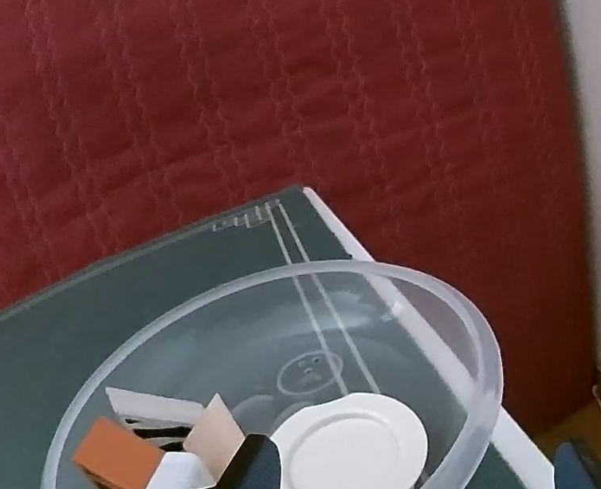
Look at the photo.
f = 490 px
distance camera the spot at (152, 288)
47.0 cm.
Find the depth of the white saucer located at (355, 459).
17.1 cm.
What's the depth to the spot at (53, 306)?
53.4 cm.
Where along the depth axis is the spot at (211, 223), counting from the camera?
59.7 cm.
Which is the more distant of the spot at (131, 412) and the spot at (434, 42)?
The spot at (434, 42).
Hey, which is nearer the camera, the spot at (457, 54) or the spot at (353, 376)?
The spot at (353, 376).
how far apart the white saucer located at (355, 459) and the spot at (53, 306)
48.3 cm.
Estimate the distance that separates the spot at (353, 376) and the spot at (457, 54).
60.6 cm.
